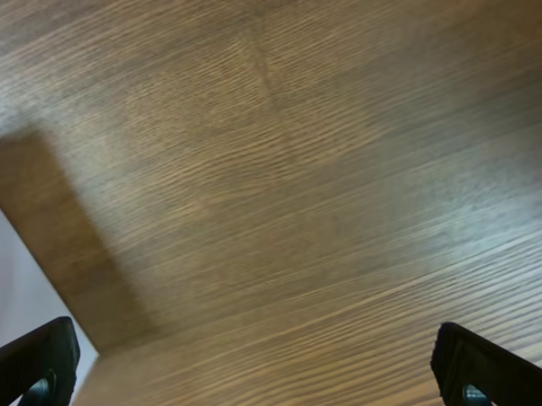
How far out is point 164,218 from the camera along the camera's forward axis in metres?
0.27

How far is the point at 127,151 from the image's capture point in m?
0.25

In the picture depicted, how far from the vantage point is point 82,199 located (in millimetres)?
259

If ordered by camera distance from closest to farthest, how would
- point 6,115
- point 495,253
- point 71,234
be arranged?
point 6,115 < point 71,234 < point 495,253

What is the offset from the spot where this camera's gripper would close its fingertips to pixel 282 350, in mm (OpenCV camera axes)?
(12, 90, 215)

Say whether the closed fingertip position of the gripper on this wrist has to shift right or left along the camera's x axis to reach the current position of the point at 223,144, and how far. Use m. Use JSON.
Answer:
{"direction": "left", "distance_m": 0.031}

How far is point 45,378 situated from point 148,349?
0.24 m

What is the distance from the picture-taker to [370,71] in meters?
0.24

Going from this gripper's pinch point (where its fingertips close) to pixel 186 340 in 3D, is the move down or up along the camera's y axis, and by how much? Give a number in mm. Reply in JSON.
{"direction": "down", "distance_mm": 79}

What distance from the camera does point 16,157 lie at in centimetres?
24.8

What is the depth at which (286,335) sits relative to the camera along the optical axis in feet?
1.00

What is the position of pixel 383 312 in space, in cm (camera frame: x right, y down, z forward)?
(9.2, 9.1, 30.3)

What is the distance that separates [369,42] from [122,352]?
0.30 m

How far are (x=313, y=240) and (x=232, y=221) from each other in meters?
0.06

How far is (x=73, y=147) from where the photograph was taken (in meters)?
0.25

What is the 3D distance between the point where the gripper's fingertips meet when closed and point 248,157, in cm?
17.6

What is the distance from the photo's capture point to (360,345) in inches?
12.31

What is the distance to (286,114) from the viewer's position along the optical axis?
0.25 metres

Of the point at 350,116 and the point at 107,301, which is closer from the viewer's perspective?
the point at 350,116

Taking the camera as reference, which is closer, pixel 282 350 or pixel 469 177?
pixel 469 177

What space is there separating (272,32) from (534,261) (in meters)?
0.27

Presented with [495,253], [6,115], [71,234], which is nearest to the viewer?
[6,115]

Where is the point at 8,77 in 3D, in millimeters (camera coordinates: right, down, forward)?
(-171, -82, 232)

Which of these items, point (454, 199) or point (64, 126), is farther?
point (454, 199)

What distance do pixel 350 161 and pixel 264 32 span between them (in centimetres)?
10.4

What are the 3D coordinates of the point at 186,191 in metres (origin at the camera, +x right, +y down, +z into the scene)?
(-0.060, -0.009, 0.262)

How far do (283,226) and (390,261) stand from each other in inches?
3.51
